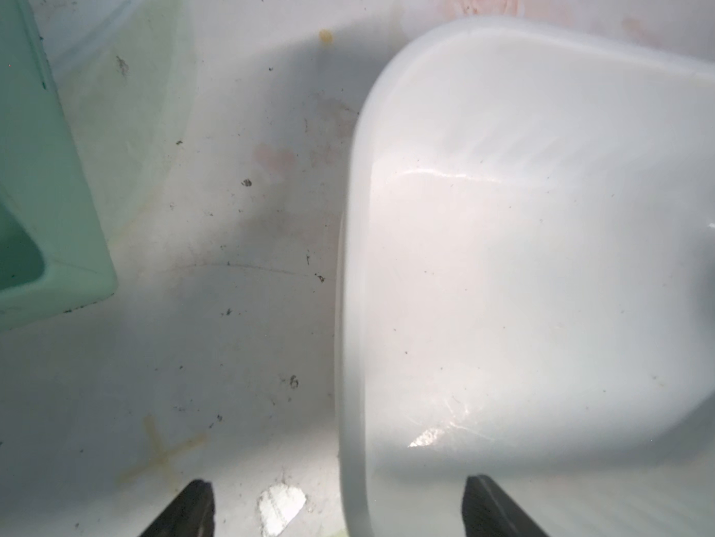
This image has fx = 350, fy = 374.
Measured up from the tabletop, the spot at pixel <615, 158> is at 17 mm.
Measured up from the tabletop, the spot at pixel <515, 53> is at 48 mm.
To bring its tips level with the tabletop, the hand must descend 53 mm.
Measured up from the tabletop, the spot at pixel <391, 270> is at 0 mm.
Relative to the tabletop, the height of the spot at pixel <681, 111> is 46 mm.
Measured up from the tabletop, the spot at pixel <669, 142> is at 36 mm.
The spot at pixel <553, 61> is 51 mm above the tabletop.
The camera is 149 mm above the tabletop.
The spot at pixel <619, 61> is 55 mm above the tabletop.
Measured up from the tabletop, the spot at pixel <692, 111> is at 49 mm.
